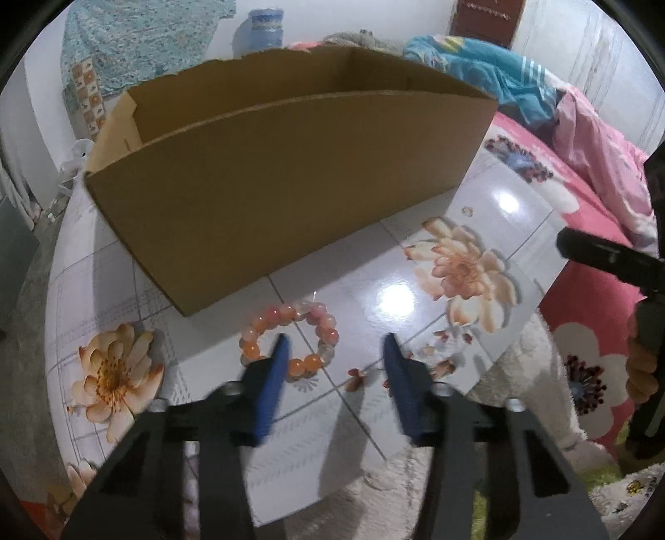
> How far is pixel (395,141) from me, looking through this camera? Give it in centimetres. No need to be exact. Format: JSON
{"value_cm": 13}
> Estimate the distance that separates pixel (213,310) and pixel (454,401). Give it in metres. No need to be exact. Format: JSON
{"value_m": 0.15}
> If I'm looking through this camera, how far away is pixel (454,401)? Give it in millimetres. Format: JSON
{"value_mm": 68}
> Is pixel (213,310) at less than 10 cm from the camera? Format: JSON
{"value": false}
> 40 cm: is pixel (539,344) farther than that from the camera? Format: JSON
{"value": false}
